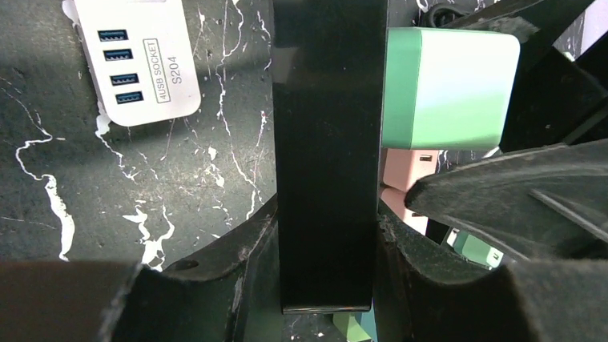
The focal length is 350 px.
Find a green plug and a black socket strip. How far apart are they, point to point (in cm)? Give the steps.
Green plug: pixel (449, 87), depth ≈ 11.2 cm
Black socket strip: pixel (324, 119), depth ≈ 9.6 cm
Gap in the image plane ≈ 4.2 cm
Depth gap = 11.2 − 9.6 = 1.6 cm
Total distance = √(gap in the image plane² + depth gap²) = √(4.2² + 1.6²) = 4.5 cm
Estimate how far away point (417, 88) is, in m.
0.111
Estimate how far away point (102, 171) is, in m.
0.205
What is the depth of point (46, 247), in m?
0.196
